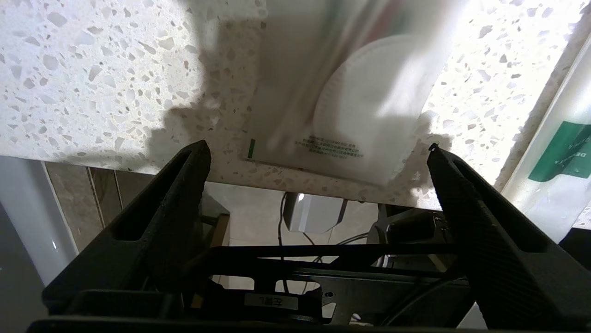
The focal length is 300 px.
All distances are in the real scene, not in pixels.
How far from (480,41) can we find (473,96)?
0.022 m

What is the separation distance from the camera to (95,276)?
0.065 m

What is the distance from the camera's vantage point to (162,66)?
11.7cm

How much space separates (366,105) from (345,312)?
18.7 cm

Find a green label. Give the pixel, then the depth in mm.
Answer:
(560, 167), 127 mm

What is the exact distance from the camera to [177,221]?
9.3cm

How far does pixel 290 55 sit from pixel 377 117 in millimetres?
44

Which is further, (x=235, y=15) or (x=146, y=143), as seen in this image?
(x=146, y=143)

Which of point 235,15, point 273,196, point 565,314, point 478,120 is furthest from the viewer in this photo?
point 273,196

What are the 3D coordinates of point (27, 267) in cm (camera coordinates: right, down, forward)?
(-48.7, 17.7, 54.3)

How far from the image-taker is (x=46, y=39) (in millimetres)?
112

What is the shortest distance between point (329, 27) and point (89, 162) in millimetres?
126

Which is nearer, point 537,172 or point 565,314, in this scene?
point 565,314

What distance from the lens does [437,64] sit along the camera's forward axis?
11.5 cm

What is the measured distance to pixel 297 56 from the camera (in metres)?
0.113

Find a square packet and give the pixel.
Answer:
[342,93]

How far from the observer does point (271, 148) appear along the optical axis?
0.435 ft

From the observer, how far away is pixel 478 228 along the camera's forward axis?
0.089m

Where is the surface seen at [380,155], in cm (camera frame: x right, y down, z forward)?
(3.8, -0.6, 13.5)
